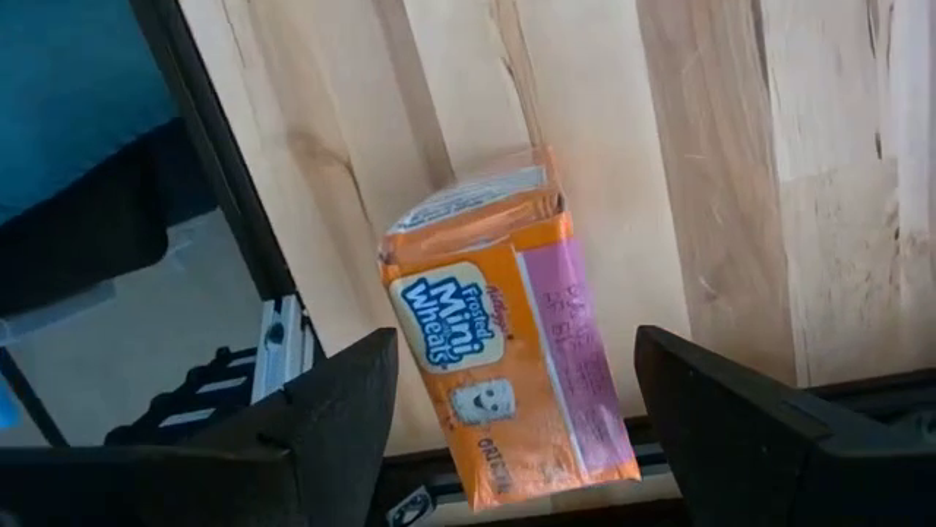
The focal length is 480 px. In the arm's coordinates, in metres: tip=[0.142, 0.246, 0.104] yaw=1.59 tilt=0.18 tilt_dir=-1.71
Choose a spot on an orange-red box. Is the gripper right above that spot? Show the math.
Orange-red box: pixel (505, 352)
Where the gripper would land: (524, 344)
Offset right in the picture ≈ -0.003 m
Offset up in the picture ≈ 0.003 m
Picture right, in the arm's axes = (cos(yaw), sin(yaw)) = (cos(1.59), sin(1.59)) = (-0.019, 1.000)
Picture up, in the arm's axes = (-sin(yaw), cos(yaw)) = (-1.000, -0.019)
Move = offset right · picture right + offset up · picture up = -0.003 · (-0.019, 1.000) + 0.003 · (-1.000, -0.019) = (-0.003, -0.003) m
Goal = tip + move = (0.142, 0.246) + (-0.003, -0.003) = (0.139, 0.243) m
Length of the move = √((-0.003)² + (-0.003)²) = 0.004 m
Lined up (within 0.02 m)? 0.004 < 0.02, so yes
